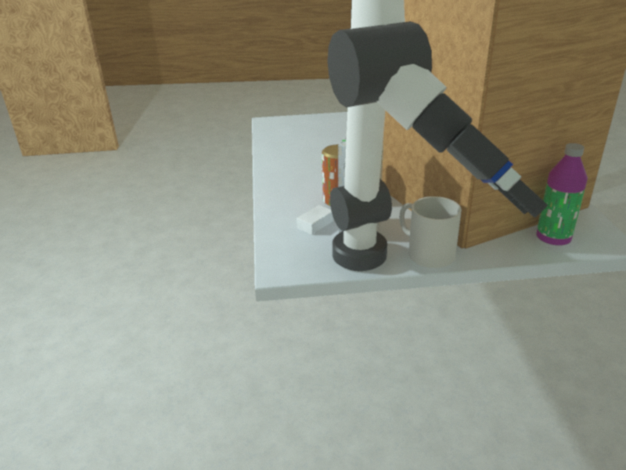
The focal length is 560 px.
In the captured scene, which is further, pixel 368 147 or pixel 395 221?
pixel 395 221

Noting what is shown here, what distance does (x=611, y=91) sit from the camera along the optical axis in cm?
103.1

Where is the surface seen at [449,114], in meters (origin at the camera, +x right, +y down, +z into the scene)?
(0.138, -0.121, 0.563)

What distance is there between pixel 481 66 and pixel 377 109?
0.19m

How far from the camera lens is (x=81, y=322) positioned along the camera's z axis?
1914mm

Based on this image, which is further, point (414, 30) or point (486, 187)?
point (486, 187)

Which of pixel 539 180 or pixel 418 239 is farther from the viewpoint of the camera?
pixel 539 180

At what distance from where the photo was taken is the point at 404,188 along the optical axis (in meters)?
1.18

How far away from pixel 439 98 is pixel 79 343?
5.311 feet

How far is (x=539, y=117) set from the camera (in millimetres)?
977

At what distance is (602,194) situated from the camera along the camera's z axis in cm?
257.1

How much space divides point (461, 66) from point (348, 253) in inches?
14.45

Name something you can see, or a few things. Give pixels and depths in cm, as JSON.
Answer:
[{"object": "bottle", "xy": [563, 198], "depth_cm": 100.6}, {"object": "mug", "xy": [431, 233], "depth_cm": 97.0}, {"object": "box", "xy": [314, 219], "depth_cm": 111.4}]

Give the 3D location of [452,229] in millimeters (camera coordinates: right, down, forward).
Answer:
(243, -10, 971)

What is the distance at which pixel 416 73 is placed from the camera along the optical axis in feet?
1.85

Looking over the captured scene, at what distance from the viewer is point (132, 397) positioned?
1.62m

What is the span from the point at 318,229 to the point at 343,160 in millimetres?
171

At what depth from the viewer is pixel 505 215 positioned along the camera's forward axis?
106.1 cm
